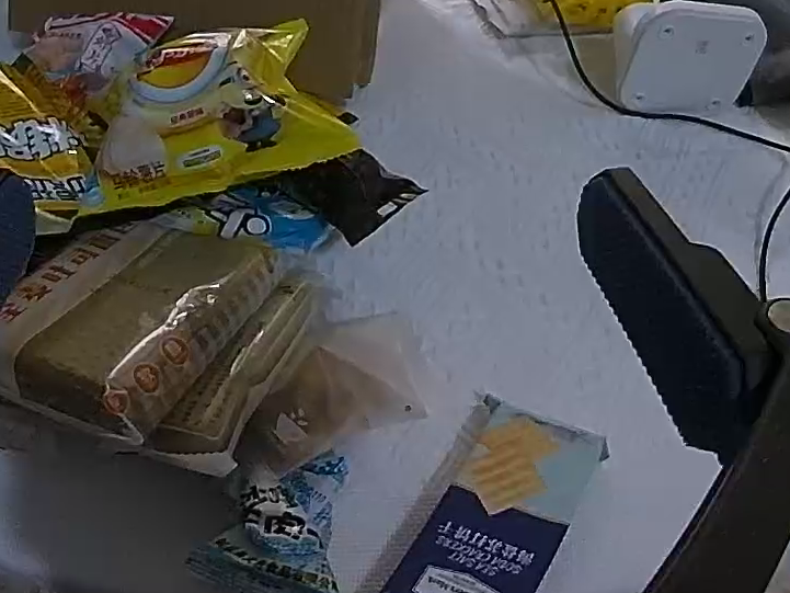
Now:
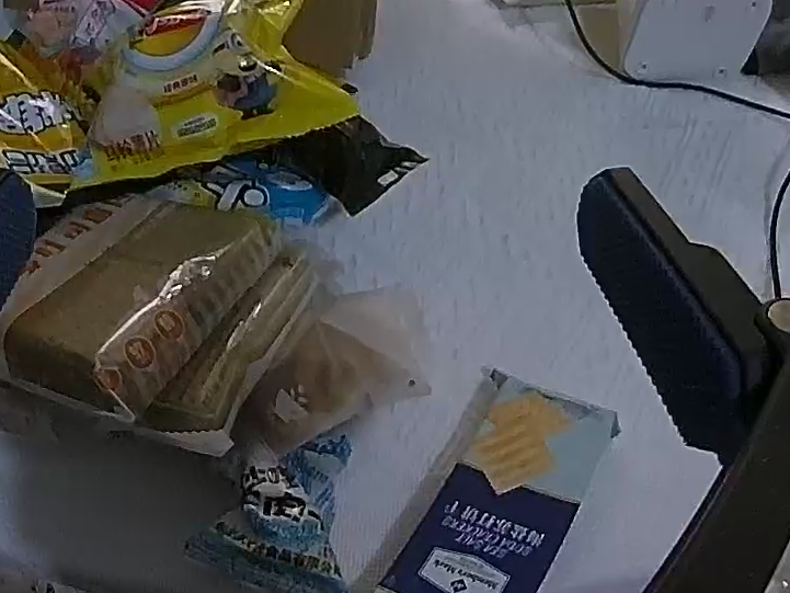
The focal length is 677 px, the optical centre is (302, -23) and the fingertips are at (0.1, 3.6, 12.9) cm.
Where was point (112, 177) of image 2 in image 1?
[118, 205]
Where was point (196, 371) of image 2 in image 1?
[200, 394]
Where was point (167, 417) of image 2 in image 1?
[172, 438]
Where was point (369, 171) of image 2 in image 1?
[369, 201]
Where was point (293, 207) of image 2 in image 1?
[294, 236]
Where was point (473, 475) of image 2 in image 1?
[466, 496]
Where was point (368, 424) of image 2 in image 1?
[365, 446]
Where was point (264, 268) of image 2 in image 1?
[266, 295]
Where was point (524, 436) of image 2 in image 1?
[515, 459]
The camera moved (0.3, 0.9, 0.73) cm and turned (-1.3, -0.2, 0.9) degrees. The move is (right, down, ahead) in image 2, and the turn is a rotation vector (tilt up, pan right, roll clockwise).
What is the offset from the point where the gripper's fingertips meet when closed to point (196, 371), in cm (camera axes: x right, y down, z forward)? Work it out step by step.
In image 1: (200, 394)
Lens distortion: too large to triangulate
Depth ≈ 19.8 cm
Right of the camera ≈ -3.6 cm
Down from the camera ≈ 13.2 cm
From the fingertips = (right, down, depth) - fingertips = (-3.6, 13.2, 19.8) - (0.1, 3.6, 12.9) = (-3.7, 9.6, 6.9) cm
Is that point where the fingertips would close? no
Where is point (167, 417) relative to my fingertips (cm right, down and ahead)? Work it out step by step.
In image 1: (172, 438)
Lens distortion: significant, but it mostly cancels in the depth
With the camera's turn undone = (172, 438) rotated by (1.3, 0.2, -0.9) degrees = (183, 417)
Shift in x = 183 - 167 = 16 px
Pixels from centre = 183 - 302 = -119 px
Depth = (focal length × move right - pixels from centre × move ahead) / shift = (677 × 0.3 - (-119) × 0.73) / 16 = (203.1 - (-86.87)) / 16 = 289.97 / 16 = 18.1 cm
Right of the camera ≈ -4.4 cm
Down from the camera ≈ 14.1 cm
From the fingertips = (right, down, depth) - fingertips = (-4.4, 14.1, 18.1) - (0.1, 3.6, 12.9) = (-4.5, 10.5, 5.2) cm
Is that point where the fingertips would close? no
